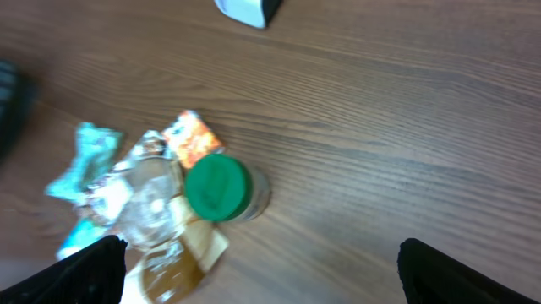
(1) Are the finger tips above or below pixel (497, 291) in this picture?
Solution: above
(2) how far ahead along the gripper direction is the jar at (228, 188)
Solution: about 15.0 centimeters
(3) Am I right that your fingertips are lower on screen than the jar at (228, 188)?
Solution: yep
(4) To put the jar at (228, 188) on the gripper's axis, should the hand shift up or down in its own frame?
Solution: down
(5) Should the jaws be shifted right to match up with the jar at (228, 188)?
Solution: nope
